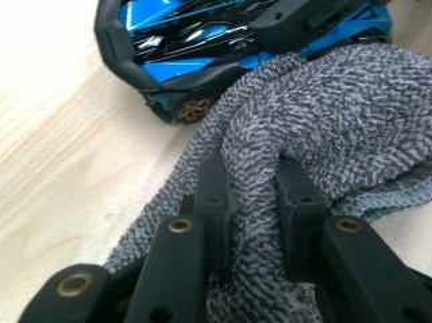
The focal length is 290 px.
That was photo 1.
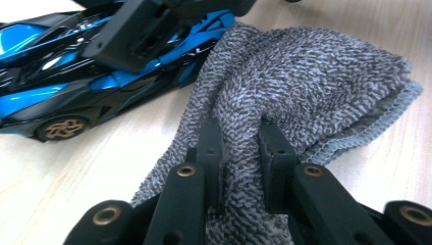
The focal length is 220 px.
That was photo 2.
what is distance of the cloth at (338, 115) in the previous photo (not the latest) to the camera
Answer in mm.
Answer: 83
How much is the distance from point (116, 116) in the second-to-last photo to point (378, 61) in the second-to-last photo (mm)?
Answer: 117
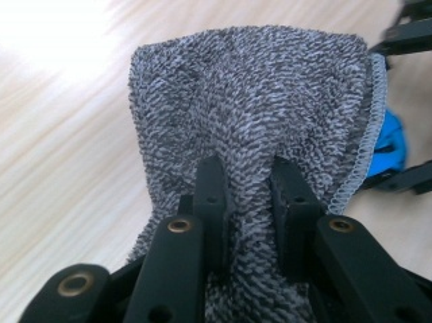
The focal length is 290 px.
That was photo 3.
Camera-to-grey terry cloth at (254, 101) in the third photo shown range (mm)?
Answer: 93
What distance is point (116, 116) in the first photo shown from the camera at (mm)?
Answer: 148
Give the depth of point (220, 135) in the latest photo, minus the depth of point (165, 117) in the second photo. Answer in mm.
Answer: -39
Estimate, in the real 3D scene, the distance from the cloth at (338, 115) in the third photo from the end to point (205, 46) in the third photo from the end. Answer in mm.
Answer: 72
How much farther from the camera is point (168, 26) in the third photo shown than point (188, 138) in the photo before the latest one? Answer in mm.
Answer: 141
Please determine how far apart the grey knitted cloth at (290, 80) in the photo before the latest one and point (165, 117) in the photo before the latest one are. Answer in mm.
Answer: 77
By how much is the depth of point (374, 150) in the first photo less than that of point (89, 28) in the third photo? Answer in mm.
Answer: 152
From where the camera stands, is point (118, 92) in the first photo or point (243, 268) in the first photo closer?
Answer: point (243, 268) in the first photo
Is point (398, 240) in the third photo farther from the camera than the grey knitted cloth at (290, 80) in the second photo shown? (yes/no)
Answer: yes
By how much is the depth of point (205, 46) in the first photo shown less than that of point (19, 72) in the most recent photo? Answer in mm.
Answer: 89
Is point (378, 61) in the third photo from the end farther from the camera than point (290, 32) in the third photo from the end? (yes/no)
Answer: no
